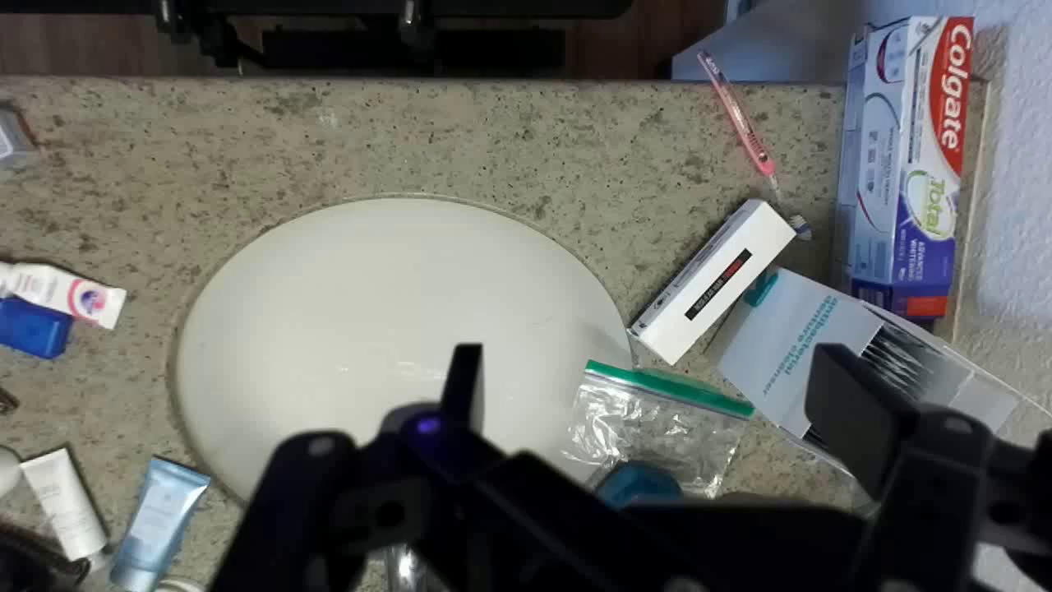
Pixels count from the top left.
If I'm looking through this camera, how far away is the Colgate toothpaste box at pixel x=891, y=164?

47.6 cm

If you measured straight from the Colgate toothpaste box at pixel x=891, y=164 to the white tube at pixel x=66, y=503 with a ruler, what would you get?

74.8 cm

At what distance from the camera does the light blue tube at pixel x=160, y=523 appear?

53.8 cm

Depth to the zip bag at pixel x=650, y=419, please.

58.2 cm

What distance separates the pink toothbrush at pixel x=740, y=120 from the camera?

52.8 cm

